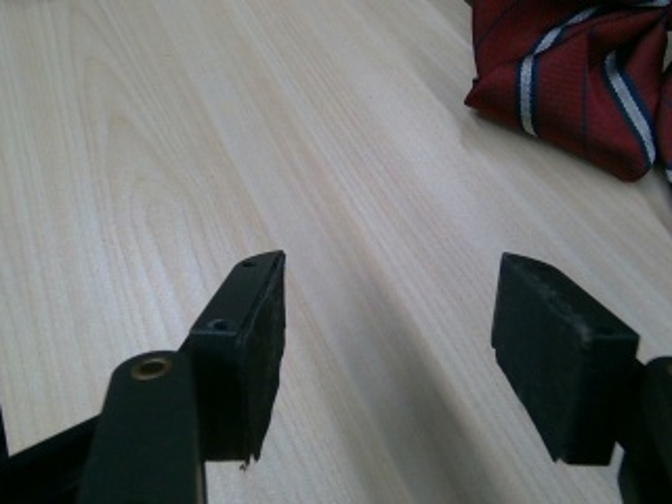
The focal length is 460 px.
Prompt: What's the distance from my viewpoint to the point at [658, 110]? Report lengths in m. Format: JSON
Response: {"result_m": 0.147}

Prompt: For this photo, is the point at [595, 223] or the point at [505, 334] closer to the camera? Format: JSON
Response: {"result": "point at [505, 334]"}

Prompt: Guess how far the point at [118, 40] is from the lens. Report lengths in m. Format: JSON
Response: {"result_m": 0.219}

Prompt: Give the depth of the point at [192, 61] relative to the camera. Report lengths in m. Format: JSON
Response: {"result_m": 0.207}

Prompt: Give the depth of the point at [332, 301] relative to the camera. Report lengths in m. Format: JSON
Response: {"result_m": 0.154}

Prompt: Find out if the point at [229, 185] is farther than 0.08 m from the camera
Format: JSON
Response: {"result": true}

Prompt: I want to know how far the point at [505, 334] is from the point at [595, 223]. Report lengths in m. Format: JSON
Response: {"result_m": 0.082}

